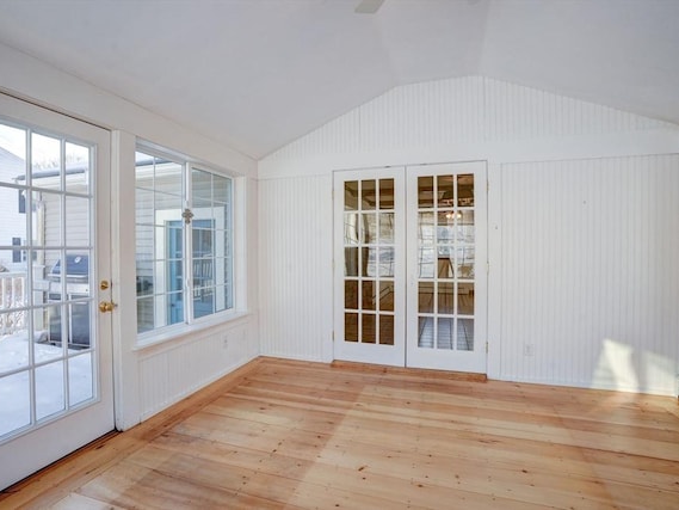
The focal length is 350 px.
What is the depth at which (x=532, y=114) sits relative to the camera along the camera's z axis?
3524 mm

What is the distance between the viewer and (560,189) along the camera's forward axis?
348 centimetres

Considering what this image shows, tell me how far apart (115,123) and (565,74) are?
3.60 metres

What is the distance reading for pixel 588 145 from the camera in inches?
134

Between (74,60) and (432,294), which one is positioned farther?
(432,294)

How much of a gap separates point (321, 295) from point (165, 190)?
200 cm

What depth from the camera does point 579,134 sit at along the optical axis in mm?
3421

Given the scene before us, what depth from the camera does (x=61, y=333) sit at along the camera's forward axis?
2200 millimetres

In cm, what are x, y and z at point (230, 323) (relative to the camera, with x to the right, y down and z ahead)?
(-118, 74, 379)

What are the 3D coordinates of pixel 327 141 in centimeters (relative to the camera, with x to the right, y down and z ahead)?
(-14, -132, 410)

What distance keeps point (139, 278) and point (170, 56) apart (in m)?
1.69

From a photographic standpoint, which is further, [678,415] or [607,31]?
[678,415]

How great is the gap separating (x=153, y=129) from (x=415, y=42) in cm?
234

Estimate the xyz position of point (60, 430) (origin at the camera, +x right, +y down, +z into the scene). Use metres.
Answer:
(-1.76, 1.10, 2.15)

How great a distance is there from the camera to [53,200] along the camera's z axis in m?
2.14

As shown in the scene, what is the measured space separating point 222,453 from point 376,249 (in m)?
2.49

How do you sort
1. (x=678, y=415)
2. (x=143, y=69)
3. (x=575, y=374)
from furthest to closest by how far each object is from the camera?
(x=575, y=374) > (x=678, y=415) > (x=143, y=69)

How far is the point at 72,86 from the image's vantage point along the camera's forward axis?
7.10ft

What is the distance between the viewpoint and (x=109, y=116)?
2.41 metres

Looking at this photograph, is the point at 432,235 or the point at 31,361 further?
the point at 432,235

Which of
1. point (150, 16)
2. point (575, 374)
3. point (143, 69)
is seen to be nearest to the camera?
point (150, 16)

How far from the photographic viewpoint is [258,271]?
4366mm

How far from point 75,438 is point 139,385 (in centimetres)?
50
